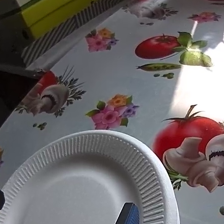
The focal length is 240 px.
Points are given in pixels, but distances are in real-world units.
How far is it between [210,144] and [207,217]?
0.065 m

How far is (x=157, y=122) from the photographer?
0.223m

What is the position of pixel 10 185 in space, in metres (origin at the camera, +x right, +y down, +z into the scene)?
(-0.104, 0.066, 0.211)

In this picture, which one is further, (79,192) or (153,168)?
(79,192)

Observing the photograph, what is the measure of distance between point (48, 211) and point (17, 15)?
404 mm

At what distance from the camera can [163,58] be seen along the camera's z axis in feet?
0.989

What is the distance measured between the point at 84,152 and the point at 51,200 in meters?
0.054

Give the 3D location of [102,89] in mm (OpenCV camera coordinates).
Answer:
(-13, -28, 296)

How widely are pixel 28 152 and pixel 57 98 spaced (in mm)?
87

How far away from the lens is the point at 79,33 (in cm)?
49.7

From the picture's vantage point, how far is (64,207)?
0.620ft

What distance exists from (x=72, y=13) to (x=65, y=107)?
0.296 meters

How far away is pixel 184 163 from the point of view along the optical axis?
0.594 feet

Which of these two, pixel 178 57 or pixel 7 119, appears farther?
pixel 7 119

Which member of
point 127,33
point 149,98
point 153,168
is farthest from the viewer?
point 127,33

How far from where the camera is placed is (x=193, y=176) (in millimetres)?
170

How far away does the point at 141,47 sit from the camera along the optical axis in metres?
0.342

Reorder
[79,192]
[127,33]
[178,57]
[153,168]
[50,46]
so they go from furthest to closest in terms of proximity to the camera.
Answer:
[50,46] → [127,33] → [178,57] → [79,192] → [153,168]

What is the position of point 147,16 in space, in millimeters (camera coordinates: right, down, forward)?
(57, -181, 419)

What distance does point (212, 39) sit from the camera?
30.4 centimetres

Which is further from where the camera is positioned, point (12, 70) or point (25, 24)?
point (12, 70)

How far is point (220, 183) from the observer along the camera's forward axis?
0.156 m

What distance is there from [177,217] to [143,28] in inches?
13.41
